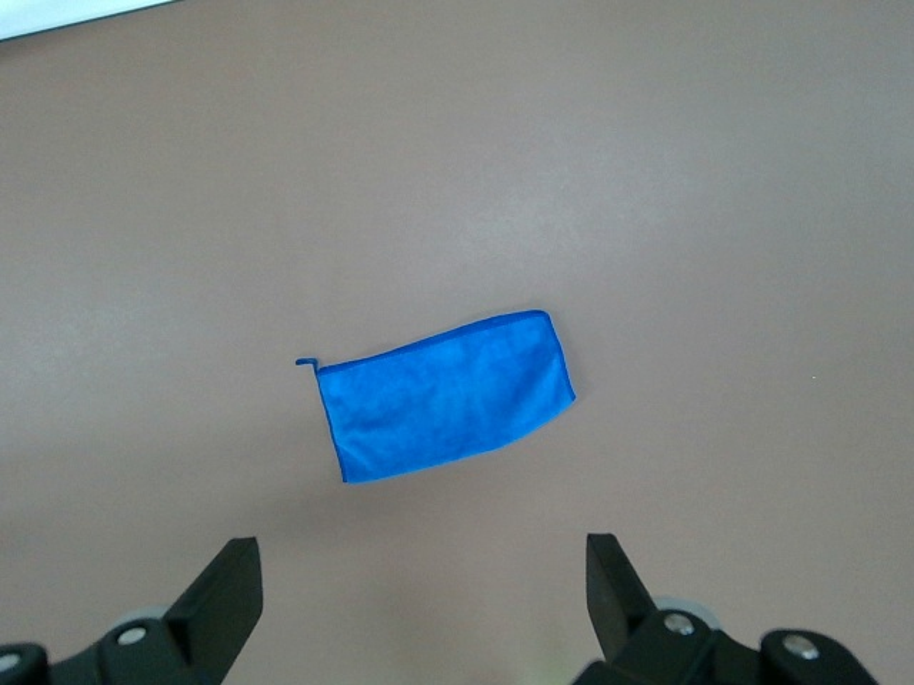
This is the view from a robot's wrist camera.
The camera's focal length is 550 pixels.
Could you tell me the width of the cloth? Report lengths in cm. Answer in JSON. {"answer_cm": 15.0}
Measure longest side of the cloth. Report lengths in cm. Answer in JSON. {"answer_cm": 28.9}
